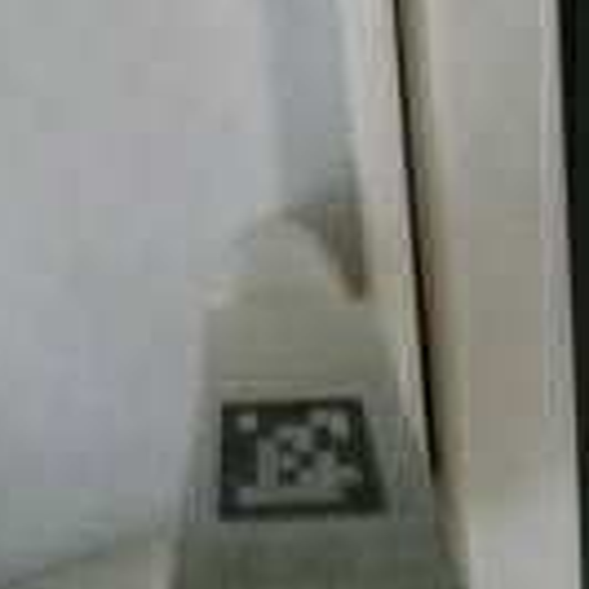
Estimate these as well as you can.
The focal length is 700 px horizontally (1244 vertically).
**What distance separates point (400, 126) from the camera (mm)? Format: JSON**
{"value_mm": 122}

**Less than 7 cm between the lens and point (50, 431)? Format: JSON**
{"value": false}

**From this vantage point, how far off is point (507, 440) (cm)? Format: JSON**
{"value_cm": 13.1}

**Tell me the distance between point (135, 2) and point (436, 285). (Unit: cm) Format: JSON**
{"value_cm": 6.5}

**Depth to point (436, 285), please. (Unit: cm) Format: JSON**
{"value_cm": 13.0}

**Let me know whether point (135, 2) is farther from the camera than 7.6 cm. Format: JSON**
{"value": true}

